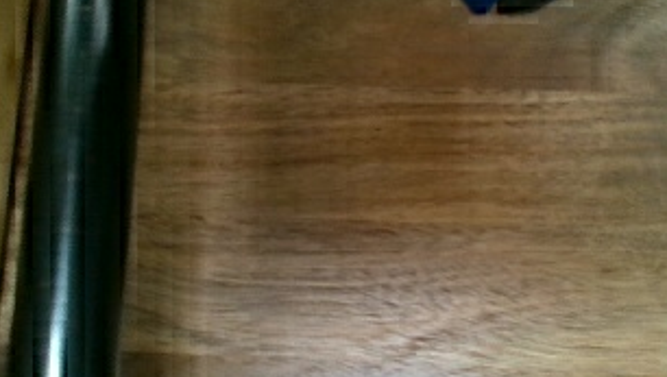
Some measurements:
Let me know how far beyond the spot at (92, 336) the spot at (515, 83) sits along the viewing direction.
7.5 cm.
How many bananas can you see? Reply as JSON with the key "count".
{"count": 0}
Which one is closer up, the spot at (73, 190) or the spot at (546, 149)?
The spot at (73, 190).
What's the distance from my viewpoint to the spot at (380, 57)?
22.2 cm.
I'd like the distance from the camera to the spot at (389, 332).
20.5 cm.
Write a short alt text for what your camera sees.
A brown wood-grain surface with a shiny dark tube-like object along the left side and a bit of something blue and black at the top edge.
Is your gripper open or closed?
Can't tell from this view
